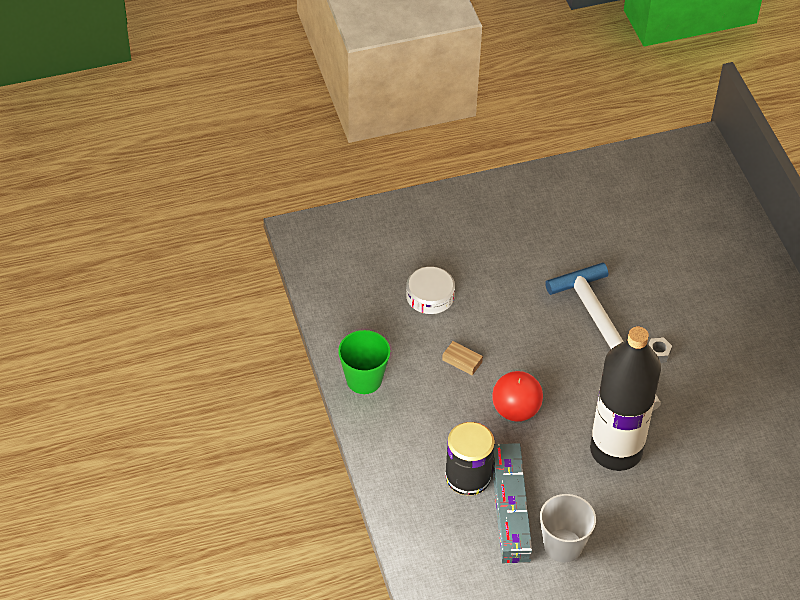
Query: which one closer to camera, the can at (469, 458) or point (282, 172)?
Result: can at (469, 458)
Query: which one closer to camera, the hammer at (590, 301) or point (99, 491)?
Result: hammer at (590, 301)
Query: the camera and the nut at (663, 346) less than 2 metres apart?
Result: No.
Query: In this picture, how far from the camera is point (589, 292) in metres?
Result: 3.28
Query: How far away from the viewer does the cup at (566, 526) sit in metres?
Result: 3.00
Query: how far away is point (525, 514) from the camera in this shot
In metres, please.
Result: 2.98
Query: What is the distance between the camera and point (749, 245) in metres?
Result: 3.38
